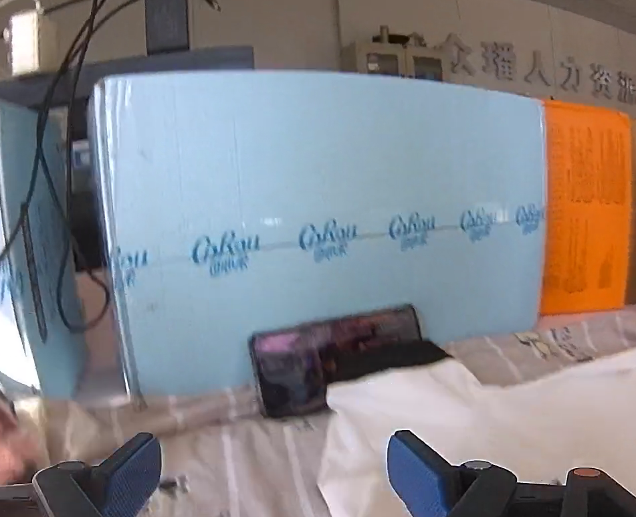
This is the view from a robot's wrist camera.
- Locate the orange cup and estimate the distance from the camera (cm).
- Not in the image
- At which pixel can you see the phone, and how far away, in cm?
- column 332, row 357, 40 cm
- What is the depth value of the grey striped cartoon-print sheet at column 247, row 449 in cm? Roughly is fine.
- 31 cm
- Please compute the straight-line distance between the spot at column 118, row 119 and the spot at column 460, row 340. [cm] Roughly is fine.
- 37 cm
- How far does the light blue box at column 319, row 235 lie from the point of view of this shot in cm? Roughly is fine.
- 40 cm
